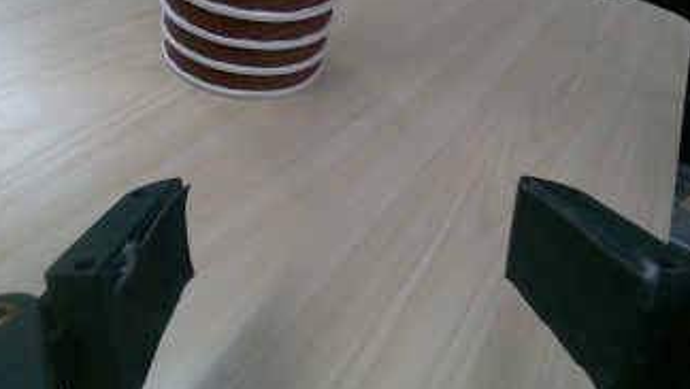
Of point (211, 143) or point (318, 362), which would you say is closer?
point (318, 362)

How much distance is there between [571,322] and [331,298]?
3.53 inches

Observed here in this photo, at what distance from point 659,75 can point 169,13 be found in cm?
35.1

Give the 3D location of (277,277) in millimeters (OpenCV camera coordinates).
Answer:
(-24, 29, 161)

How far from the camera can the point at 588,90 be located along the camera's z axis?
0.315 m

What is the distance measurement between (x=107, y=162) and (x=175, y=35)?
7.3 centimetres

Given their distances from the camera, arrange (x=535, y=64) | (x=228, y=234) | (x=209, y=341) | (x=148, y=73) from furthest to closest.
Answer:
(x=535, y=64) > (x=148, y=73) > (x=228, y=234) > (x=209, y=341)

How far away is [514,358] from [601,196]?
11.5 cm

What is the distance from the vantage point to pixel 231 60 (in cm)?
20.8

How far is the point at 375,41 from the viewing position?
29.4cm

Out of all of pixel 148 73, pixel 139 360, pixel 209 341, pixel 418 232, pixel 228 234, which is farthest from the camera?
pixel 148 73

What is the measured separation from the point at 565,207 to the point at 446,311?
92 millimetres

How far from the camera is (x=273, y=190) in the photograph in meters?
0.188

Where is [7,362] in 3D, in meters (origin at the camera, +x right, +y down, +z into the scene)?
(-0.040, 0.020, 0.052)

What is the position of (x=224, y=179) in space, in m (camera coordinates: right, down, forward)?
(-0.049, -0.006, 0.185)

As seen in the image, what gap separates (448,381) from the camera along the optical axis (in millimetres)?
152

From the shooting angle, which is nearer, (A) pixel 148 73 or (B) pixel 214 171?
(B) pixel 214 171

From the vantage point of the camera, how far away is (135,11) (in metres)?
0.255

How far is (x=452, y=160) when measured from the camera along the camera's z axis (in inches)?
9.05

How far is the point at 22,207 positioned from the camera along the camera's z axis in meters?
0.154

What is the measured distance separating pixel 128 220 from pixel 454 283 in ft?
0.432

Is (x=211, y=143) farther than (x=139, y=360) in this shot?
Yes

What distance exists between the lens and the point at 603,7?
1.453 feet
